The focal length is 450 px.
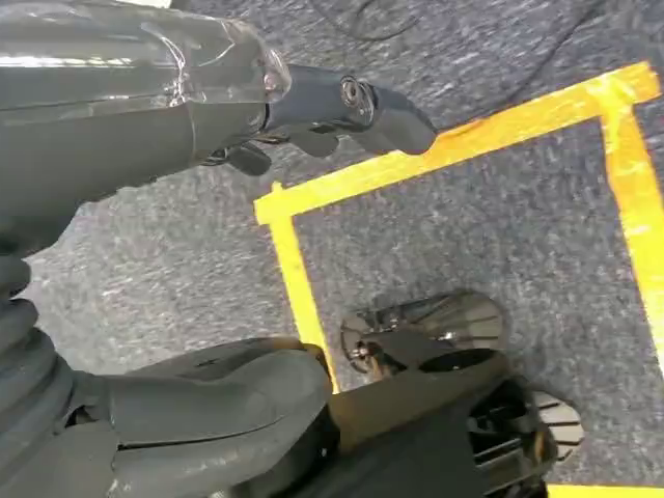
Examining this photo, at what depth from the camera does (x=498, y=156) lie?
1.856ft

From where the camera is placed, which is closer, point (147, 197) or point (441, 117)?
point (441, 117)

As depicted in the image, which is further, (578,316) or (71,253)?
(71,253)

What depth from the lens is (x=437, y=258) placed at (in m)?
0.603

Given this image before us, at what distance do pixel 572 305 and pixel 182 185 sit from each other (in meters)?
0.631

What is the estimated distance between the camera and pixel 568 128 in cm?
53.2

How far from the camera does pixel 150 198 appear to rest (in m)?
0.809

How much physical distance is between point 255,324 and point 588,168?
1.727 ft

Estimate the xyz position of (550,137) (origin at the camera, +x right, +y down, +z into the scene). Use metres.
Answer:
(0.269, -0.137, 0.540)

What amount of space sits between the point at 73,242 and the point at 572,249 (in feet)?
2.935

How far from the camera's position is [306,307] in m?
0.689

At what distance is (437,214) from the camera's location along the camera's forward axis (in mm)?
600

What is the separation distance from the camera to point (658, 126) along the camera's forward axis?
0.496 metres

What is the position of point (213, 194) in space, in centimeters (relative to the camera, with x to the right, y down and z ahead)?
(-19.9, -9.1, 75.0)

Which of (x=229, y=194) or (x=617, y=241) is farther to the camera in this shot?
(x=229, y=194)

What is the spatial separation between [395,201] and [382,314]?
0.161m

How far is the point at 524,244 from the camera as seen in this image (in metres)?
0.558

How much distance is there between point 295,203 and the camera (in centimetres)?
68.8

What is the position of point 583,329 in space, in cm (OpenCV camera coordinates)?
(30.8, 9.9, 53.6)

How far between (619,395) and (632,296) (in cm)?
12.2

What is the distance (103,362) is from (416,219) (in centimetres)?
68.8
